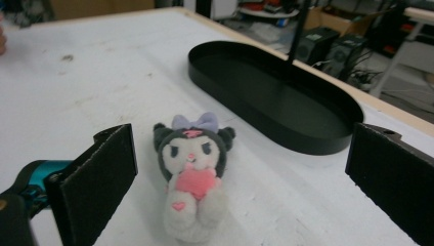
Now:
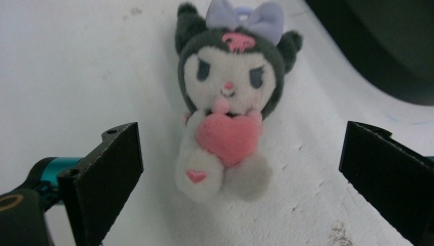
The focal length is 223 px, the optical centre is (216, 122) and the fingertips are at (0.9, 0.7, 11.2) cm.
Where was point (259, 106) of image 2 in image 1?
[212, 164]
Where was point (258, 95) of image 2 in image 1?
[210, 158]
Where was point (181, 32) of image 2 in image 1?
[157, 138]
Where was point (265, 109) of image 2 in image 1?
[217, 166]
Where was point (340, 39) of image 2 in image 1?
[259, 127]
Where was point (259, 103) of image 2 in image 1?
[211, 162]
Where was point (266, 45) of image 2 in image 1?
[209, 132]
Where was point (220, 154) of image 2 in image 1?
[191, 190]
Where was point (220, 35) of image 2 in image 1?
[181, 131]
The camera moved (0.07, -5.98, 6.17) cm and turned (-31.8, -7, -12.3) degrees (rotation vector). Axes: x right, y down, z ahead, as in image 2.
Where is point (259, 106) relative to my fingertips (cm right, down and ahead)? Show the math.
Same point in image 1: (212, 164)
Lens distortion: small
With the camera's turn undone = (212, 164) rotated by (31.8, 7, 12.3) degrees = (245, 38)
Shift in y = 38 − 106 = -68 px
Pixels from centre = 38 − 122 = -84 px
Depth = (focal length × move down − pixels from centre × move ahead) / shift = (223 × (-5.98) − (-84) × 6.17) / (-68) = (-1333.54 − (-518.28)) / (-68) = -815.26 / (-68) = 12.0 cm
Right of the camera = (x − centre x) × depth / focal length = (259 − 216) × 12.0 / 223 = 2.3 cm
Down from the camera = (y − centre y) × depth / focal length = (106 − 122) × 12.0 / 223 = -0.9 cm
Offset = (right, down, depth) − fingertips = (2.3, -0.9, 12.0) − (0.9, 0.7, 11.2) = (1.4, -1.6, 0.8) cm
Would closing now pinch that exact spot? maybe
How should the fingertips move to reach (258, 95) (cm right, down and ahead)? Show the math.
Same point in image 1: (210, 158)
Lens distortion: small
With the camera's turn undone = (210, 158) rotated by (31.8, 7, 12.3) degrees = (245, 31)
Shift in y = 31 − 95 = -64 px
Pixels from centre = 31 − 122 = -91 px
Depth = (focal length × move down − pixels from centre × move ahead) / shift = (223 × (-5.98) − (-91) × 6.17) / (-64) = (-1333.54 − (-561.47)) / (-64) = -772.07 / (-64) = 12.1 cm
Right of the camera = (x − centre x) × depth / focal length = (258 − 216) × 12.1 / 223 = 2.3 cm
Down from the camera = (y − centre y) × depth / focal length = (95 − 122) × 12.1 / 223 = -1.5 cm
Offset = (right, down, depth) − fingertips = (2.3, -1.5, 12.1) − (0.9, 0.7, 11.2) = (1.4, -2.2, 0.9) cm
Would closing now pinch that exact spot? maybe
